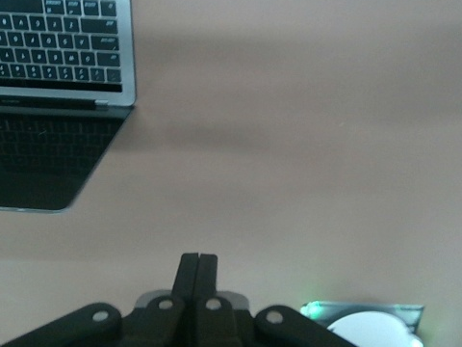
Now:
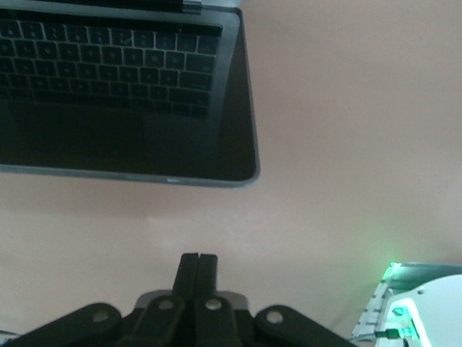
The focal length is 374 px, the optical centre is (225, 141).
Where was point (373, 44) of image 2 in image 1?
[234, 125]
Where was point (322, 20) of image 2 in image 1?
[193, 111]
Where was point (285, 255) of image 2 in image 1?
hidden
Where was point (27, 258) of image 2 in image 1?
[0, 299]
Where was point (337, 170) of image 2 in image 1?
[232, 219]
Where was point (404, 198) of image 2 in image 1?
[294, 242]
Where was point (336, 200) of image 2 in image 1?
[238, 244]
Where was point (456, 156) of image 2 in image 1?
[324, 206]
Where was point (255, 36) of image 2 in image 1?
[149, 123]
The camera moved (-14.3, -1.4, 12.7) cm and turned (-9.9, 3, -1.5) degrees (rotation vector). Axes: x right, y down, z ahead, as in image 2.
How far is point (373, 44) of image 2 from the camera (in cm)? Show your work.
Match in image 1: (234, 125)
Lens distortion: small
With the camera's turn undone = (234, 125) rotated by (9.9, -3, 1.5) degrees = (216, 59)
Shift in x = 216 - 373 = -157 px
Pixels from centre = 216 - 225 = -9 px
Depth = (focal length * move right - pixels from centre * move ahead) / shift = (374 * (-14.3) - (-9) * 12.7) / (-157) = (-5348.2 - (-114.3)) / (-157) = -5233.9 / (-157) = 33.3 cm
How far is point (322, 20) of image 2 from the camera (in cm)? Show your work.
Match in image 1: (193, 111)
Lens distortion: small
With the camera's turn undone = (193, 111) rotated by (9.9, -3, 1.5) degrees = (174, 43)
Shift in x = 174 - 322 = -148 px
Pixels from centre = 174 - 225 = -51 px
Depth = (focal length * move right - pixels from centre * move ahead) / shift = (374 * (-14.3) - (-51) * 12.7) / (-148) = (-5348.2 - (-647.7)) / (-148) = -4700.5 / (-148) = 31.8 cm
